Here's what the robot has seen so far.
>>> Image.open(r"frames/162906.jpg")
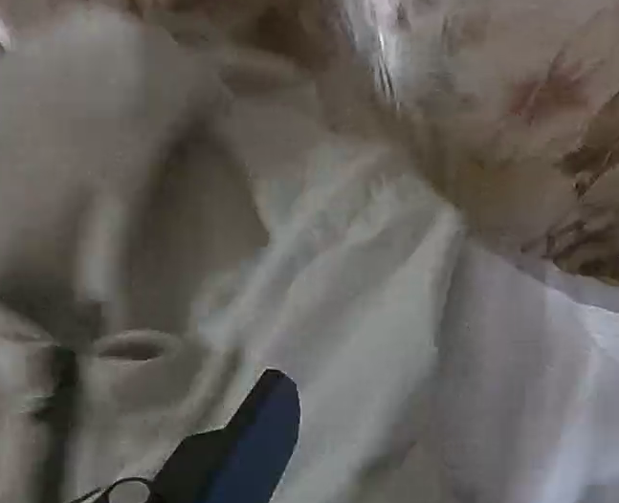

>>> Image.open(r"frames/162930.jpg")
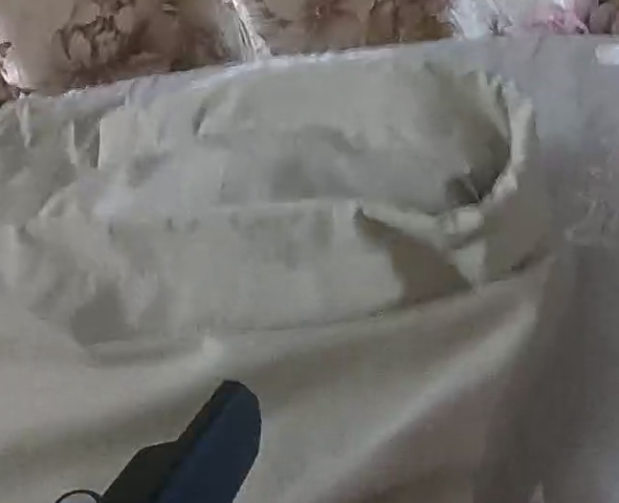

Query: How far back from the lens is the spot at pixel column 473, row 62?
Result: In this image, the depth of the spot at pixel column 473, row 62 is roughly 317 mm.
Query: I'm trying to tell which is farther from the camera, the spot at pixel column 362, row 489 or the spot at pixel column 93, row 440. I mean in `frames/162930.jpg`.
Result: Between the spot at pixel column 362, row 489 and the spot at pixel column 93, row 440, the more distant from the lens is the spot at pixel column 93, row 440.
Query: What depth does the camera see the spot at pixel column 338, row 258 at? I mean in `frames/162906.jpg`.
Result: The range from the camera to the spot at pixel column 338, row 258 is 193 mm.
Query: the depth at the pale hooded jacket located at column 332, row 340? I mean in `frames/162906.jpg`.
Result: The z-distance from the camera to the pale hooded jacket located at column 332, row 340 is 187 mm.
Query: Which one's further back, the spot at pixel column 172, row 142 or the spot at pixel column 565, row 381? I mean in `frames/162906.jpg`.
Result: Of the two, the spot at pixel column 172, row 142 and the spot at pixel column 565, row 381, the farther is the spot at pixel column 172, row 142.
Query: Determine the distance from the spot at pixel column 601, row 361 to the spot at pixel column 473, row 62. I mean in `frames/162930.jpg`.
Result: The straight-line distance between the spot at pixel column 601, row 361 and the spot at pixel column 473, row 62 is 200 mm.
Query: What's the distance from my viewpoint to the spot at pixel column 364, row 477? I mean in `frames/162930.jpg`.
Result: The spot at pixel column 364, row 477 lies at roughly 172 mm from the camera.
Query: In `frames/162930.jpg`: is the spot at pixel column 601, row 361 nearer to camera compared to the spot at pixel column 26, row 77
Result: Yes.
